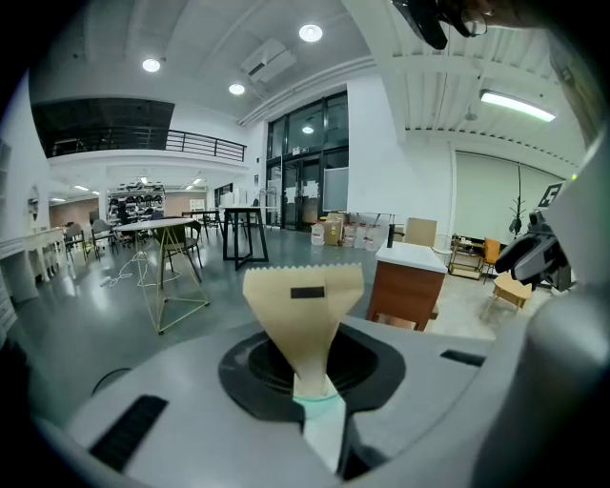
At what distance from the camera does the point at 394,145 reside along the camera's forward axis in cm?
258.4

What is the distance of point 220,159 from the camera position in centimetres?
468.0

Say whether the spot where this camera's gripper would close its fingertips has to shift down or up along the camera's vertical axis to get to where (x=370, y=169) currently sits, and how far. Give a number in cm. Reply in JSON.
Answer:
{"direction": "up", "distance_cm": 178.0}

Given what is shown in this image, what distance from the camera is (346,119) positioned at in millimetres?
3394

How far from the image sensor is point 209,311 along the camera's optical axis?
2.969 feet

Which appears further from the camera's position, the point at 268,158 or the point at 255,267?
the point at 268,158

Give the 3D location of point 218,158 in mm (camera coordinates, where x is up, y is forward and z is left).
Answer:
(3203, 4607, 3347)

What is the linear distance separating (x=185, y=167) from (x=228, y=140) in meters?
2.161

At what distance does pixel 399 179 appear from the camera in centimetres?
270.7

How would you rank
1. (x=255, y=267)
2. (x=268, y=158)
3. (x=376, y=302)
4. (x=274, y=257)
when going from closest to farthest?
(x=376, y=302), (x=255, y=267), (x=274, y=257), (x=268, y=158)

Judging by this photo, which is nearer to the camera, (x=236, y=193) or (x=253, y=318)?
(x=253, y=318)

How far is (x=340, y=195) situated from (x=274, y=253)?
2.649 meters

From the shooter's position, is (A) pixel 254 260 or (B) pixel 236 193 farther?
(B) pixel 236 193

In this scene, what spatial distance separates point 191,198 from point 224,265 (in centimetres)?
885.7

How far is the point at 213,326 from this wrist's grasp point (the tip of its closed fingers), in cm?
104.0

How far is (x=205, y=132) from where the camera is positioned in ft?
13.355

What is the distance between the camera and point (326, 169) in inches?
159.82

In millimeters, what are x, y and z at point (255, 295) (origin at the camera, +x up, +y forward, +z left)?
(-32, 79, 29)

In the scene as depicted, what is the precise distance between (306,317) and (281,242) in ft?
10.473

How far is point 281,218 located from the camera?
17.497 feet

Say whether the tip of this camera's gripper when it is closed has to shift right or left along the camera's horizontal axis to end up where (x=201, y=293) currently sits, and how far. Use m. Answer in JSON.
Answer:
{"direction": "left", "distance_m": 0.952}

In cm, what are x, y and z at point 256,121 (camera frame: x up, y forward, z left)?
(516.9, 494.1, 208.5)

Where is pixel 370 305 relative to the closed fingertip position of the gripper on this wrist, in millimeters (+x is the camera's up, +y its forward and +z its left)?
(-385, 771, -434)

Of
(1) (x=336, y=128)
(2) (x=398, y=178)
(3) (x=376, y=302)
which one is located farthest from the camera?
(1) (x=336, y=128)

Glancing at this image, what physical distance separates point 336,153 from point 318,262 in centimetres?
345.9

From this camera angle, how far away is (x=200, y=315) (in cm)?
84.6

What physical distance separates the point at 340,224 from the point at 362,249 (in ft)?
2.405
